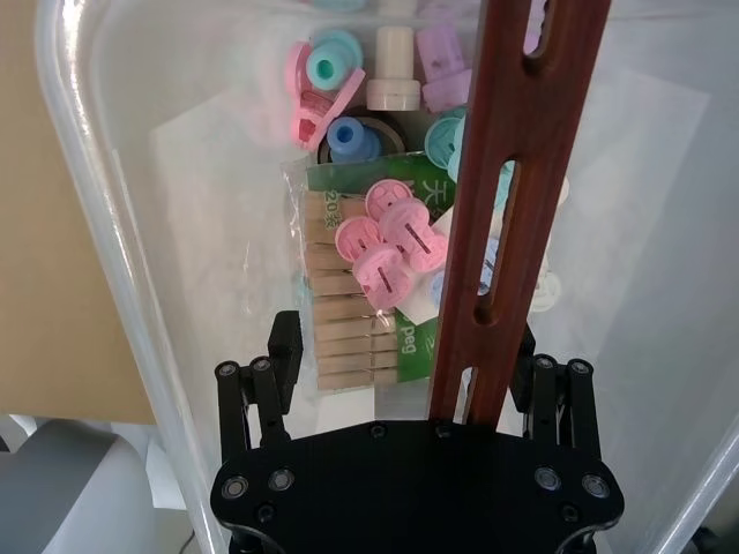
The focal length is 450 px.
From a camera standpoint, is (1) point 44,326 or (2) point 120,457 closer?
(1) point 44,326

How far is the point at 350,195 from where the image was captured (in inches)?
10.13

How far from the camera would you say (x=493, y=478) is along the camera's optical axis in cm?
10.9

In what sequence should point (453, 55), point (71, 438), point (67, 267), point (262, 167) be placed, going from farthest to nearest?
point (71, 438) → point (67, 267) → point (262, 167) → point (453, 55)

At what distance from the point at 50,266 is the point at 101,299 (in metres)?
0.044

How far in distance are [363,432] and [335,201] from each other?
0.162 meters

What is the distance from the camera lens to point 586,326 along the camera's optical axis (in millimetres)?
326

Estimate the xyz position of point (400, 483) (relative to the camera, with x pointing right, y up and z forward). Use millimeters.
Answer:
(8, -49, 108)

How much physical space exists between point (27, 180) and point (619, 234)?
39.9 centimetres

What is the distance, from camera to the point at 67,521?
443 millimetres

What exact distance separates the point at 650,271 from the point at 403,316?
0.170 m

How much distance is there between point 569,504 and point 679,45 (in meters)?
0.245

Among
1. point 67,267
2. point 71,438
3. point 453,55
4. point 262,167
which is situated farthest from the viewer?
point 71,438

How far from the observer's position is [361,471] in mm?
111

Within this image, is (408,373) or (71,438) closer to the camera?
(408,373)

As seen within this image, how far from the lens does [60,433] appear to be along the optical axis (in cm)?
49.3

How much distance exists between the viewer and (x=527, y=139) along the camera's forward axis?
0.098 meters

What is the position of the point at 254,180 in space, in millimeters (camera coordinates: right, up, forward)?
(-69, 59, 276)

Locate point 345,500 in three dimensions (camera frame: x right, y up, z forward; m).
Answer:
(-0.005, -0.051, 0.104)

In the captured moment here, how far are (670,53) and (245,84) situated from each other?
0.742 ft

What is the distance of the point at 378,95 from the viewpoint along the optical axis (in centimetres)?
23.3

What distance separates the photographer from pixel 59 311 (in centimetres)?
37.2

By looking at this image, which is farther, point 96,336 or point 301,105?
point 96,336
